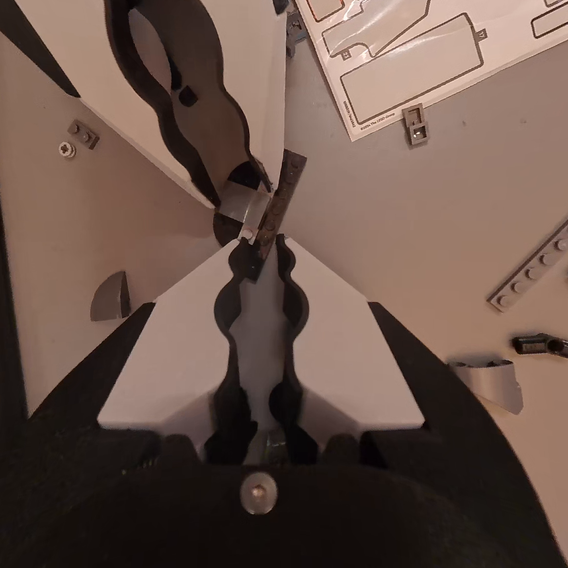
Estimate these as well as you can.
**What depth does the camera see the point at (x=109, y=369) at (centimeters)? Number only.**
7.2

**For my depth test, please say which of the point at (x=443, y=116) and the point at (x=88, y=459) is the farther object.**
point at (x=443, y=116)

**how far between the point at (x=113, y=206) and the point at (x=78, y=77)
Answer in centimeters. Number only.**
7.7

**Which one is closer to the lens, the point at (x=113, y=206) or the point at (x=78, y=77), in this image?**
point at (x=78, y=77)

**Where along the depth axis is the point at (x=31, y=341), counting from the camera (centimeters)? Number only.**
17.6

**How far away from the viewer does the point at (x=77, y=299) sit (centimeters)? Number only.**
17.1

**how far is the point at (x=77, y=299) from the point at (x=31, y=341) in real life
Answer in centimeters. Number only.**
3.9

